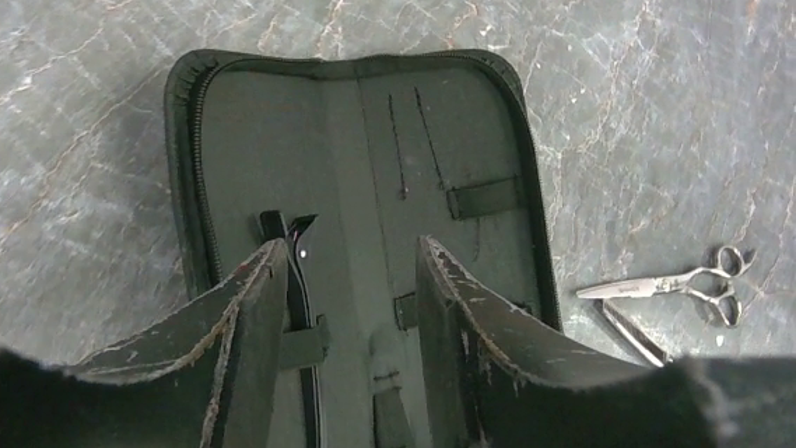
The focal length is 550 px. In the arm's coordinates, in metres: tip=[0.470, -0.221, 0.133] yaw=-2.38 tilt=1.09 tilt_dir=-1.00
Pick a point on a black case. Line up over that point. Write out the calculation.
Black case: pixel (396, 147)
Spot straight below the gripper: (267, 262)
Offset right in the picture ≈ 0.063 m
Offset up in the picture ≈ 0.059 m
Picture right, in the arm's axes = (cos(yaw), sin(yaw)) = (cos(-2.38), sin(-2.38)) = (-0.724, -0.690)
Picture up, in the arm's axes = (-sin(yaw), cos(yaw)) = (0.690, -0.724)
Move = offset right × picture right + offset up × picture up = 0.063 × (-0.724, -0.690) + 0.059 × (0.690, -0.724) = (-0.005, -0.086) m
New position = tip + move = (0.470, -0.221) + (-0.005, -0.086) = (0.465, -0.307) m
Distance to move = √((-0.005)² + (-0.086)²) = 0.086 m
Lined up to begin with (within 0.02 m)? 0.086 ≥ 0.02, so no
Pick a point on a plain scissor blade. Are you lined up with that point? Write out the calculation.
Plain scissor blade: pixel (645, 287)
Spot straight below the gripper: (267, 262)
Offset right in the picture ≈ 0.239 m
Offset up in the picture ≈ -0.014 m
Picture right, in the arm's axes = (cos(yaw), sin(yaw)) = (cos(-2.38), sin(-2.38)) = (-0.724, -0.690)
Picture up, in the arm's axes = (-sin(yaw), cos(yaw)) = (0.690, -0.724)
Move = offset right × picture right + offset up × picture up = 0.239 × (-0.724, -0.690) + (-0.014) × (0.690, -0.724) = (-0.183, -0.155) m
New position = tip + move = (0.470, -0.221) + (-0.183, -0.155) = (0.287, -0.376) m
Distance to move = √((-0.183)² + (-0.155)²) = 0.240 m
Lined up (within 0.02 m)? 0.240 ≥ 0.02, so no
